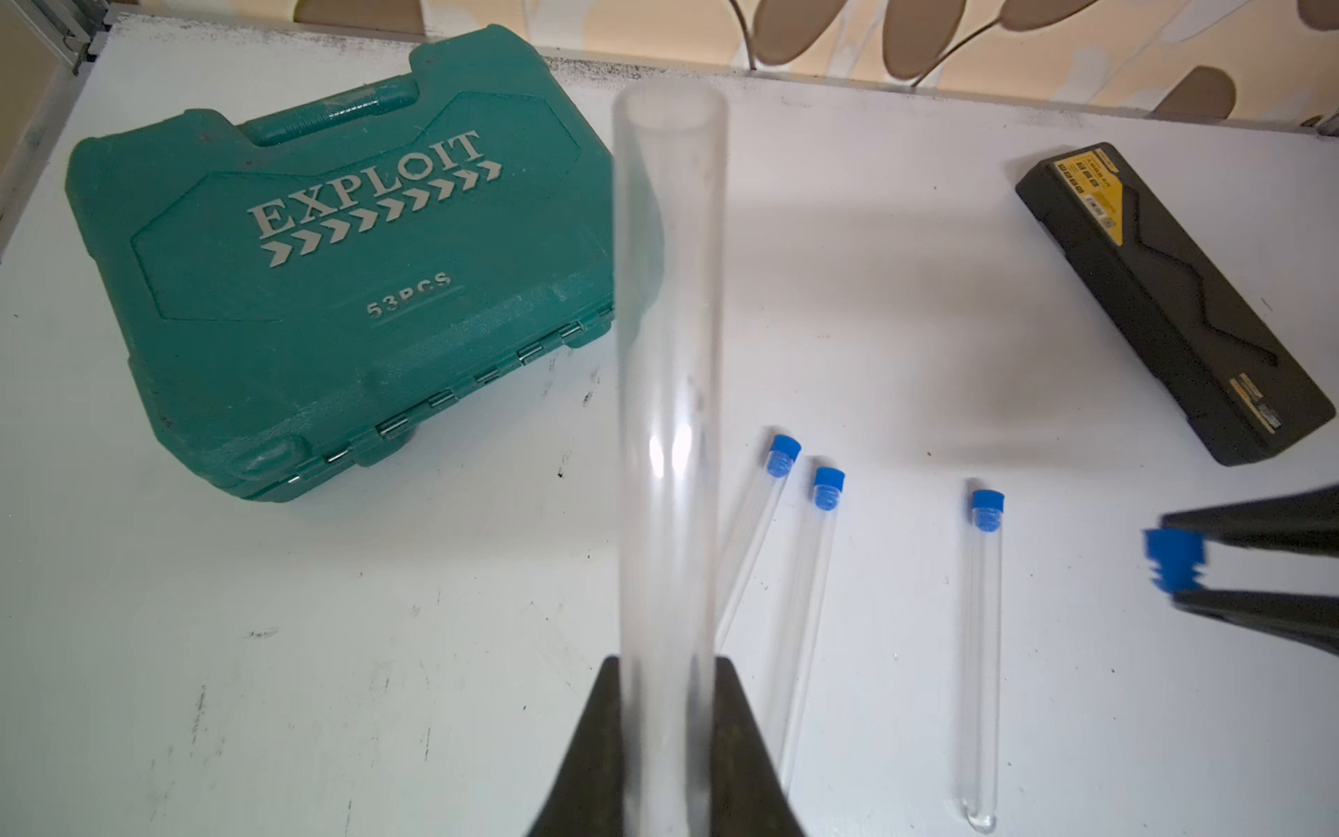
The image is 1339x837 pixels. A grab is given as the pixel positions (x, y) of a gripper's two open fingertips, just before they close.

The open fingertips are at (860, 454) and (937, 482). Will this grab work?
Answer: No

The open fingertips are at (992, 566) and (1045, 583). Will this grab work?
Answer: No

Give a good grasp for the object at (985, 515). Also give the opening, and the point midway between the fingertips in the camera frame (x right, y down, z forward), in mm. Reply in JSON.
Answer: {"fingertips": [[952, 502], [1010, 518]], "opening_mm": 38, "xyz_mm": [189, 53, 283]}

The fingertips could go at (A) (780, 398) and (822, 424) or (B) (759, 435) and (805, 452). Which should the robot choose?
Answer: B

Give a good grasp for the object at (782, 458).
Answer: [[741, 462], [817, 455]]

